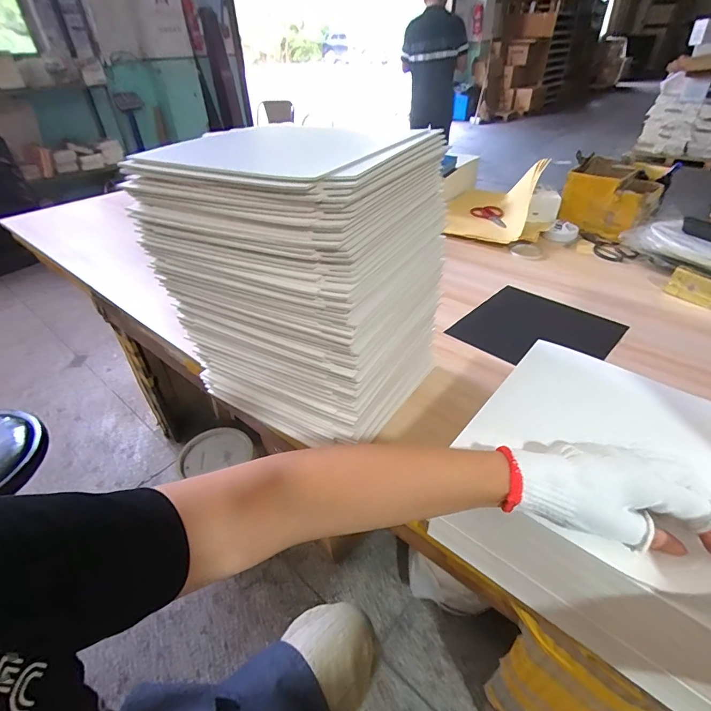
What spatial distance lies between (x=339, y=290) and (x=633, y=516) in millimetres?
305

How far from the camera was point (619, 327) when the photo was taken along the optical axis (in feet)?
2.526

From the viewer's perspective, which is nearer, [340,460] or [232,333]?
[340,460]

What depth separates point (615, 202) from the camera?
39.70 inches

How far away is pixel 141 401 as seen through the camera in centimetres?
176.4

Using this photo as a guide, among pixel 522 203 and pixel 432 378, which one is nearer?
pixel 432 378

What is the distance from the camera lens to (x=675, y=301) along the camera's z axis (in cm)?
82.5

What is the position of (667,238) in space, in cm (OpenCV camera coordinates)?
(69.7, -26.1, 88.3)

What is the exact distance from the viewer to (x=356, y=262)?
0.378 meters

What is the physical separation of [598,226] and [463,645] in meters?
1.160

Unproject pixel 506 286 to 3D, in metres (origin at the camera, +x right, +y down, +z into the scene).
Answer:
(0.339, -0.155, 0.886)

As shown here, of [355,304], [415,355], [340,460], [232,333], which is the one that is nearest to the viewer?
[340,460]

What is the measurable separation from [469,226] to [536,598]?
96.3 cm

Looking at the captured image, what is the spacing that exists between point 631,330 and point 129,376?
194.9 centimetres

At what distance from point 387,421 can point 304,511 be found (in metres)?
0.285

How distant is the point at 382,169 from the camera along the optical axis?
1.272 ft

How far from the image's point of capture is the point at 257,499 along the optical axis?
1.009ft

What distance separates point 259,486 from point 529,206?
1088 millimetres

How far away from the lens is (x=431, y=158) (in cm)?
47.7

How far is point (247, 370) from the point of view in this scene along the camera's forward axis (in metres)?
0.570

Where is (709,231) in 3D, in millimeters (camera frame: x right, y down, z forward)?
(797, -279, 891)

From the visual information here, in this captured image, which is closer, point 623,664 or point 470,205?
point 623,664

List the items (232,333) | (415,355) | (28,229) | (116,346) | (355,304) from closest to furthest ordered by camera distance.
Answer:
(355,304)
(232,333)
(415,355)
(28,229)
(116,346)
